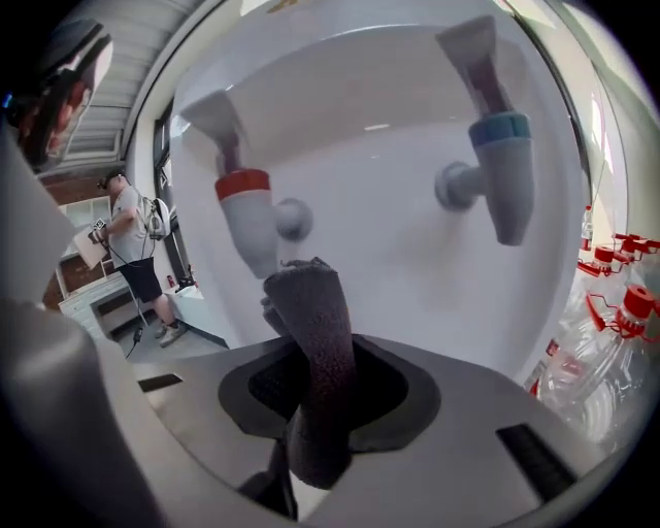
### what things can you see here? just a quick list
two taps, clear bottles with red caps, a person, a dark textured object, grey gripper parts

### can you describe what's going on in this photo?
the camera is facing a glossy white surface with two taps on it, one with a red collar and one with a blue collar, and a dark, rough-textured object sticks up in front of them. clear bottles with red caps are grouped on the right. on the left, a person in a light top and dark shorts stands in the room behind, holding something.

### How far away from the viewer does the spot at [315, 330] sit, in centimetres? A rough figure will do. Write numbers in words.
Eight centimetres.

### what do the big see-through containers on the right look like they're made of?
clear plastic

